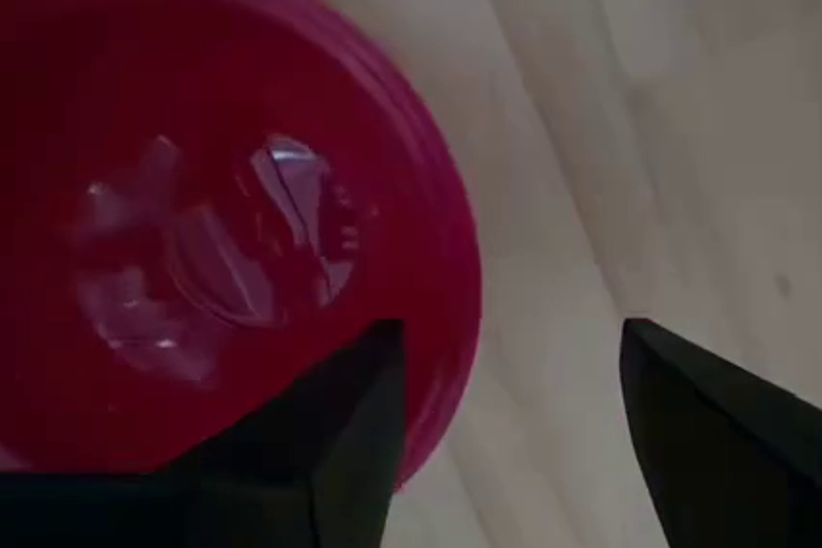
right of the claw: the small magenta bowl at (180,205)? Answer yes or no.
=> No.
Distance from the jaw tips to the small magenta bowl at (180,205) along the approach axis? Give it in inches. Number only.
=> 2.0
